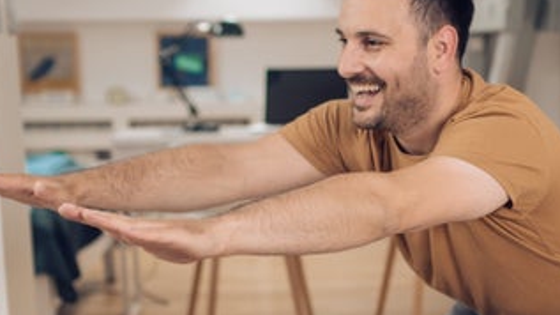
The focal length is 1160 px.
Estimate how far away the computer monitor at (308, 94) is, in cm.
466.4
